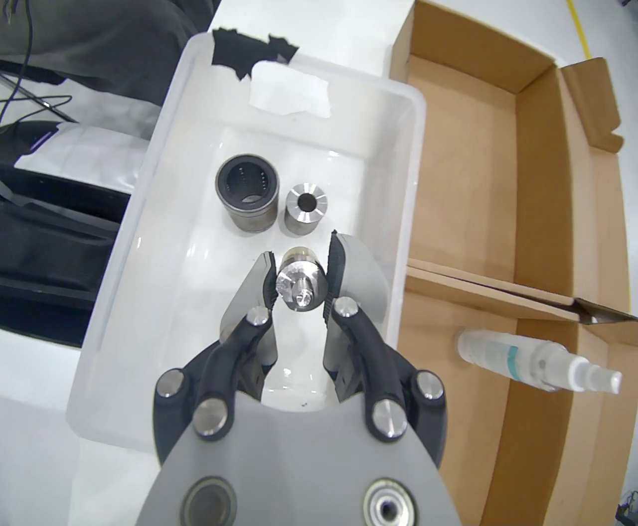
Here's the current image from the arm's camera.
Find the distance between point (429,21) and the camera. Approx. 27.1 cm.
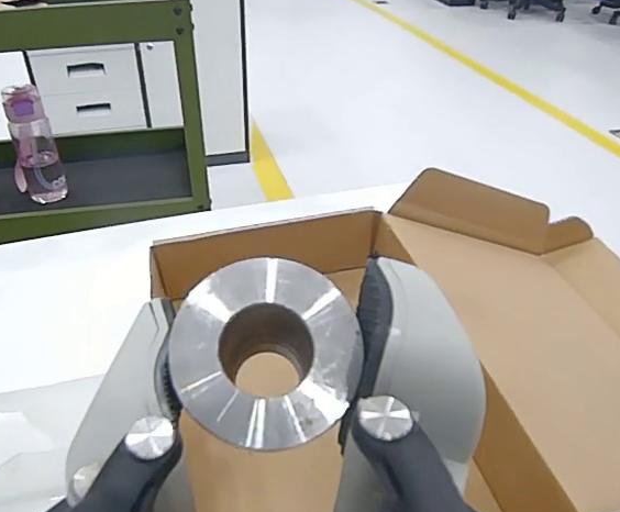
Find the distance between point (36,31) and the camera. Approx. 72.9 cm.
